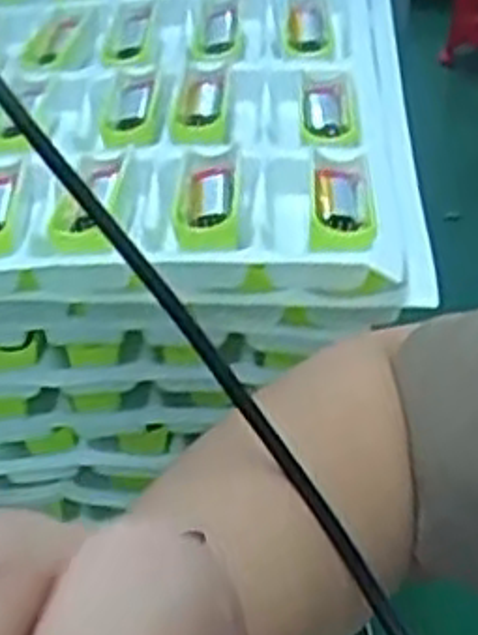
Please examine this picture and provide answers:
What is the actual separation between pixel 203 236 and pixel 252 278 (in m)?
0.027

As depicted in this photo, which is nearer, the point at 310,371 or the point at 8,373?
the point at 310,371

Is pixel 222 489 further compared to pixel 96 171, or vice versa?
pixel 96 171

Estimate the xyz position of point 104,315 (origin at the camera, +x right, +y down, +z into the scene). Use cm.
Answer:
(-6.2, -0.1, 48.7)

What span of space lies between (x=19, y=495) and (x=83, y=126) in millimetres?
204

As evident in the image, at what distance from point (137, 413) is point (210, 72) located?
8.11 inches

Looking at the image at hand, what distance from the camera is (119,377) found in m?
0.518

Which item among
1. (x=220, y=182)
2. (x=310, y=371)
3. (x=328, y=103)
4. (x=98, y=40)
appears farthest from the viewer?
(x=98, y=40)

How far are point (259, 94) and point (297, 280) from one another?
20.4 centimetres

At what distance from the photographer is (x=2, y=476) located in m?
0.546

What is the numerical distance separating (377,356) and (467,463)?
0.066 metres

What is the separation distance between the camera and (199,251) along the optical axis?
0.442 metres

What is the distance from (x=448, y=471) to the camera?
0.345 metres

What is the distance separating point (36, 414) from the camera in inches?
21.05

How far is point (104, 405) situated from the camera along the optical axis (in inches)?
20.89

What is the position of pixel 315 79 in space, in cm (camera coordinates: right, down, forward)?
(4.0, -12.7, 61.0)

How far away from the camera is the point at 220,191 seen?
50.2 centimetres

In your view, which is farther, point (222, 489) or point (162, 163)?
point (162, 163)

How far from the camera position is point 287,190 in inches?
20.91

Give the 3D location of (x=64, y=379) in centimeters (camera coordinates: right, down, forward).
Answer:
(-8.4, 3.0, 51.3)

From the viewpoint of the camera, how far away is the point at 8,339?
1.685ft

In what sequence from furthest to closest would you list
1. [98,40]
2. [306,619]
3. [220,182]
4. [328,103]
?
[98,40] → [328,103] → [220,182] → [306,619]

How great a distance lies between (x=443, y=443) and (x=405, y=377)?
3.5 cm
